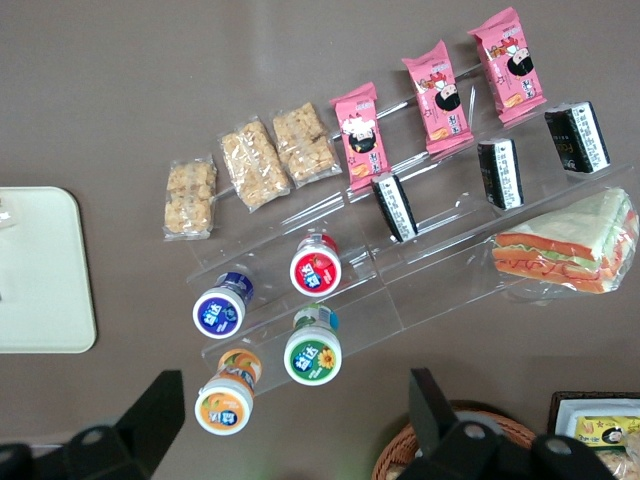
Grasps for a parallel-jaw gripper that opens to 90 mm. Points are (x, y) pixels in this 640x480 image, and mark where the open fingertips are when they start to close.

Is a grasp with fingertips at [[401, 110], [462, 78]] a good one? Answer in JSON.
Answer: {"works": true}

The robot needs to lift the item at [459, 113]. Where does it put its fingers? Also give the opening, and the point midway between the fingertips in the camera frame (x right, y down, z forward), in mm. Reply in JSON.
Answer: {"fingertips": [[403, 117], [466, 96]], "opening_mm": 85, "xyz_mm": [144, -174, 501]}

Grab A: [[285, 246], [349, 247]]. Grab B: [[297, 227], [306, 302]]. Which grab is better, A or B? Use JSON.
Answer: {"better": "A", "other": "blocked"}

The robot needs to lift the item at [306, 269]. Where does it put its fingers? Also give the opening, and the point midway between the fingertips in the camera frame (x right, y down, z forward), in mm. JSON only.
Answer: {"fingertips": [[284, 260], [348, 269]], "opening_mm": 75, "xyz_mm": [-9, 28, 441]}

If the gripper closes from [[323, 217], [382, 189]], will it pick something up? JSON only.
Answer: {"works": false, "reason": "finger_hits_object"}

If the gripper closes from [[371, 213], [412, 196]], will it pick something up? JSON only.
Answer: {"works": true}

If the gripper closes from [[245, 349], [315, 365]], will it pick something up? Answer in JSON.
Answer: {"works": false, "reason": "finger_hits_object"}

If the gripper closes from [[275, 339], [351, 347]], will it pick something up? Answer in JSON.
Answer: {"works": true}

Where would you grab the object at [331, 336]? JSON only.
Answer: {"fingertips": [[277, 341], [349, 348]]}

